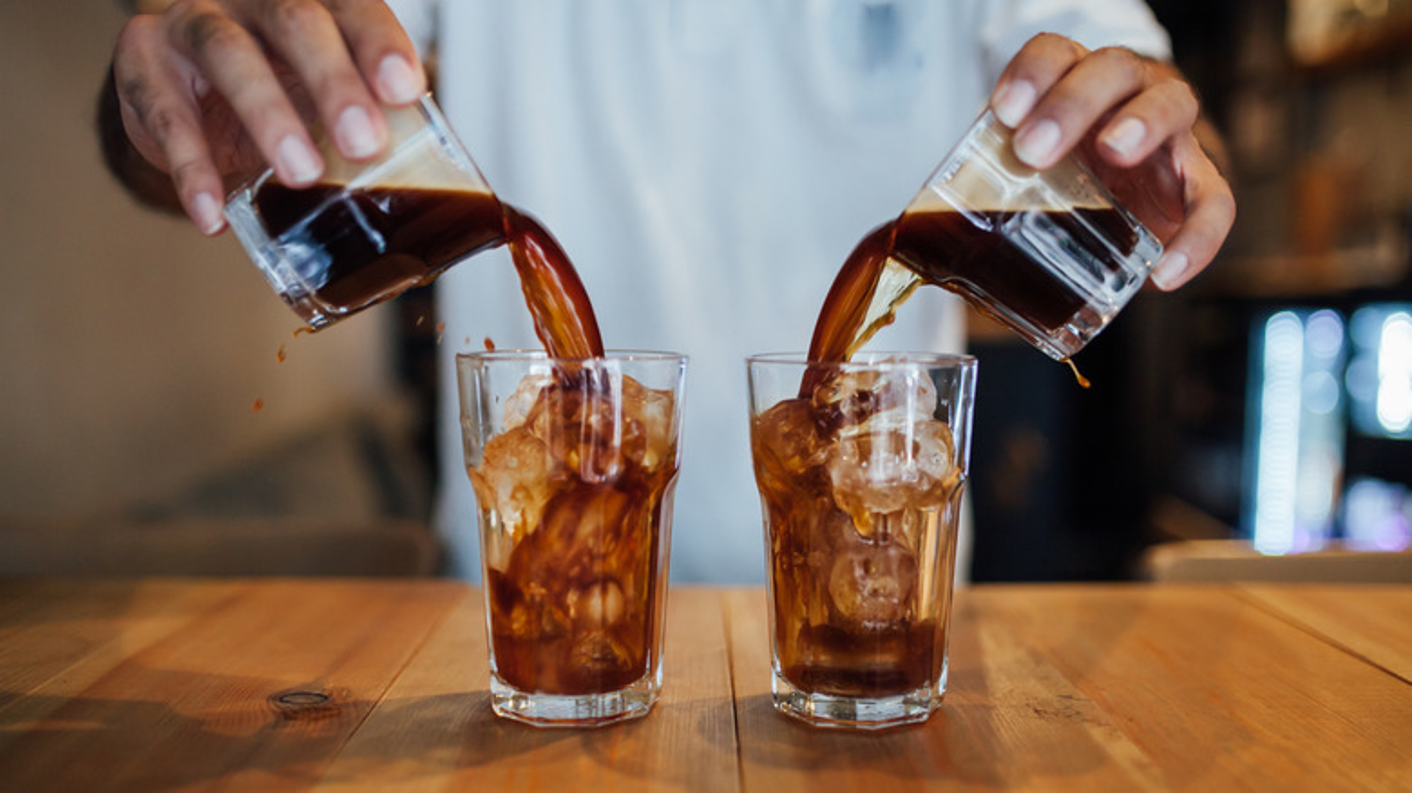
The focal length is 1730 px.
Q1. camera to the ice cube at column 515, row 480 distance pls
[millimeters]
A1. around 625 millimeters

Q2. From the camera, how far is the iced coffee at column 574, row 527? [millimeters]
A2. around 625 millimeters

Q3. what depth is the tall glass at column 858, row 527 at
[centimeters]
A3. around 62.3 centimeters

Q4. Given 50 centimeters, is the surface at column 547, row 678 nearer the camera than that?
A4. no

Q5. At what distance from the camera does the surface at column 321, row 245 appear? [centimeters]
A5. around 61.7 centimeters

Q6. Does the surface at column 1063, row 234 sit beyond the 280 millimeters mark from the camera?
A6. yes

